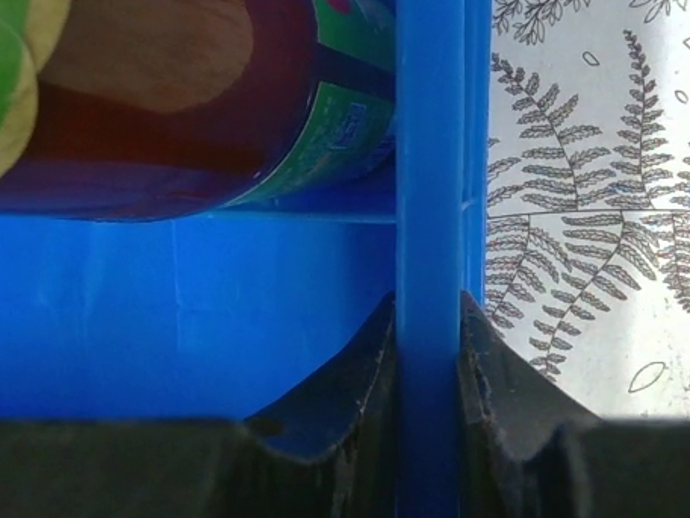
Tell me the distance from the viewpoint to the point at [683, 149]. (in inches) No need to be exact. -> approximately 6 inches
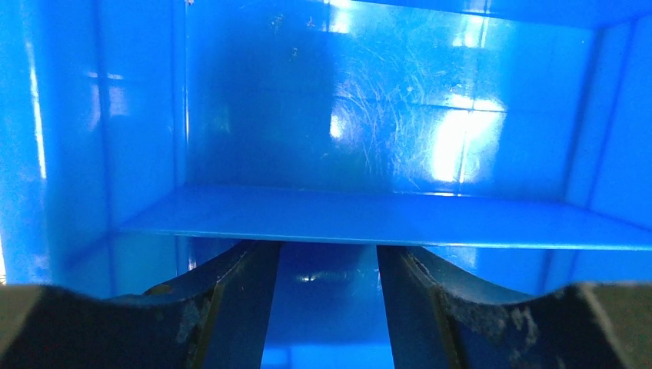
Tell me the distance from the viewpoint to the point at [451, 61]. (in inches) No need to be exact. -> approximately 6 inches
